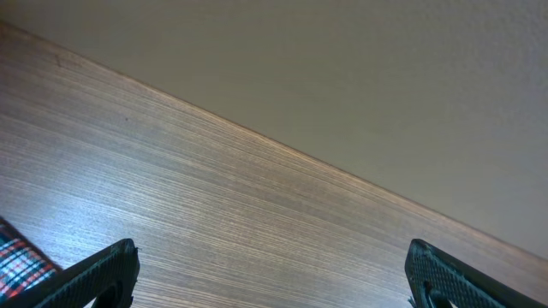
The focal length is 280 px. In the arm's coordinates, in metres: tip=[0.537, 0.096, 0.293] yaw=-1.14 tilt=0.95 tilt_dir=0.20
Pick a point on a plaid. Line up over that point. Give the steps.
Plaid: pixel (17, 262)
Spot straight below the gripper: (197, 280)
Gap right in the picture ~ -0.188 m
Gap up in the picture ~ 0.013 m
Picture right, in the arm's axes = (cos(yaw), sin(yaw)) = (cos(-1.14), sin(-1.14)) = (0.418, -0.909)
Picture up, in the arm's axes = (-sin(yaw), cos(yaw)) = (0.909, 0.418)
Move = gap right * picture right + gap up * picture up = -0.188 * (0.418, -0.909) + 0.013 * (0.909, 0.418) = (-0.067, 0.176) m
New position = tip + move = (0.537, 0.096) + (-0.067, 0.176) = (0.470, 0.272) m
Distance to move = sqrt((-0.067)**2 + 0.176**2) = 0.188 m
Already lined up (within 0.02 m)? 0.188 >= 0.02, so no
